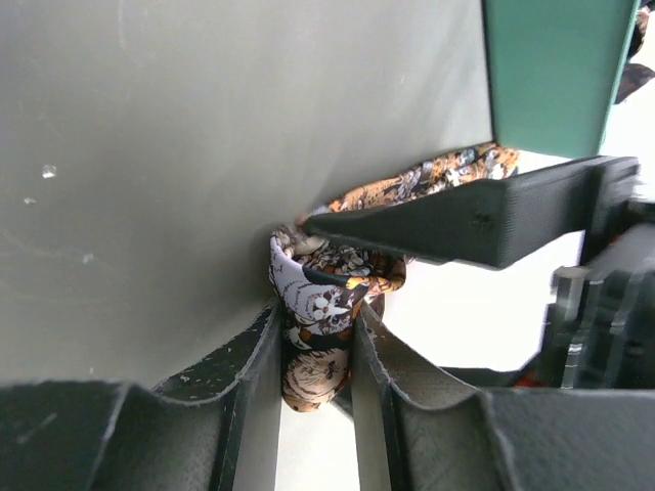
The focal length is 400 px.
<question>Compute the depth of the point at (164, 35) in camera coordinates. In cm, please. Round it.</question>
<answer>roughly 10 cm</answer>
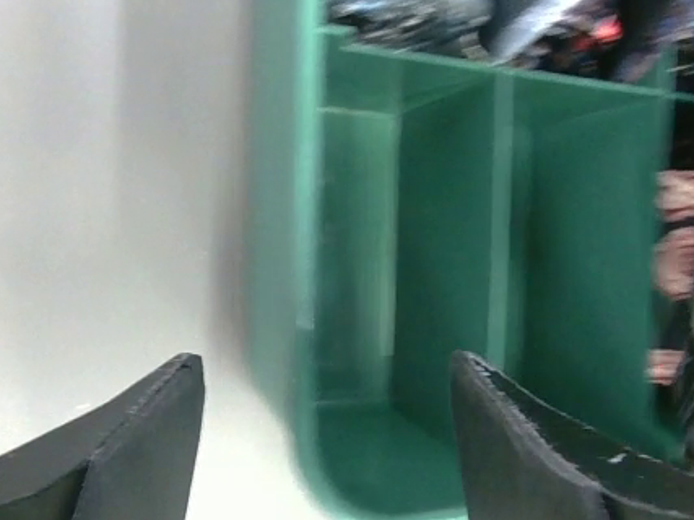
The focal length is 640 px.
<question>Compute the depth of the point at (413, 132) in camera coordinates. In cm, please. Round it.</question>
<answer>roughly 23 cm</answer>
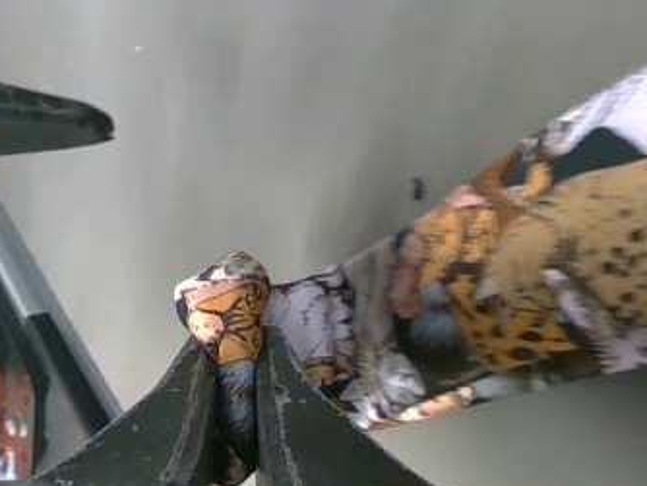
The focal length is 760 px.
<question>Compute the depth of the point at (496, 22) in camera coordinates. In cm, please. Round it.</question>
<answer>roughly 13 cm</answer>
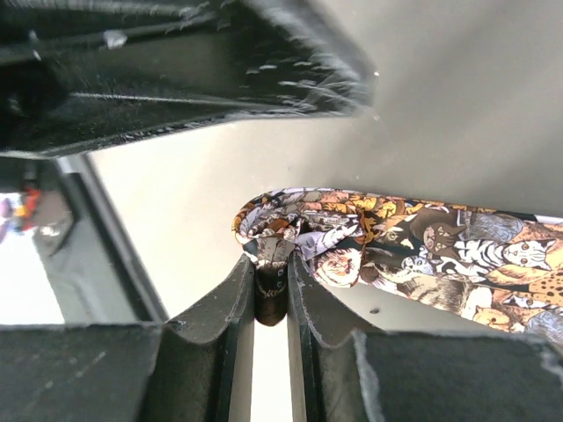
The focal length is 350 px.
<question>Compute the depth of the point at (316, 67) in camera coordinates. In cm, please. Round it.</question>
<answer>roughly 7 cm</answer>
